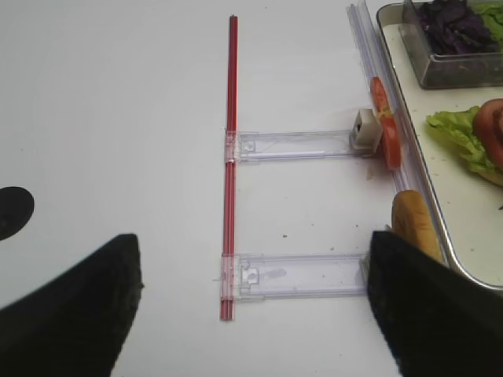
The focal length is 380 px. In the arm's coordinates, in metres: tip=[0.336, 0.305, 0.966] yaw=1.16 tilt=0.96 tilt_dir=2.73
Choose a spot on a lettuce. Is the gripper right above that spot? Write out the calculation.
Lettuce: at (451, 127)
Where the gripper would land: (255, 358)
Gap right in the image ≈ 0.198 m
Gap up in the image ≈ 0.202 m
Image right, in the arm's axes = (cos(yaw), sin(yaw)) = (cos(1.16), sin(1.16)) = (0.399, 0.917)
Image up, in the arm's axes = (-sin(yaw), cos(yaw)) = (-0.917, 0.399)
Move = gap right * image right + gap up * image up = 0.198 * (0.399, 0.917) + 0.202 * (-0.917, 0.399) = (-0.106, 0.262) m
Target = tip + move = (0.336, 0.305) + (-0.106, 0.262) = (0.230, 0.567) m
Distance to move = sqrt((-0.106)^2 + 0.262^2) = 0.283 m
Lined up (within 0.02 m)? 0.283 >= 0.02, so no
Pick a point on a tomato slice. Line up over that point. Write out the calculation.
Tomato slice: at (390, 141)
Where the gripper would land: (255, 358)
Gap right in the image ≈ 0.119 m
Gap up in the image ≈ 0.160 m
Image right, in the arm's axes = (cos(yaw), sin(yaw)) = (cos(1.16), sin(1.16)) = (0.399, 0.917)
Image up, in the arm's axes = (-sin(yaw), cos(yaw)) = (-0.917, 0.399)
Move = gap right * image right + gap up * image up = 0.119 * (0.399, 0.917) + 0.160 * (-0.917, 0.399) = (-0.099, 0.173) m
Target = tip + move = (0.336, 0.305) + (-0.099, 0.173) = (0.237, 0.478) m
Distance to move = sqrt((-0.099)^2 + 0.173^2) = 0.199 m
Lined up already (within 0.02 m)? 0.199 >= 0.02, so no
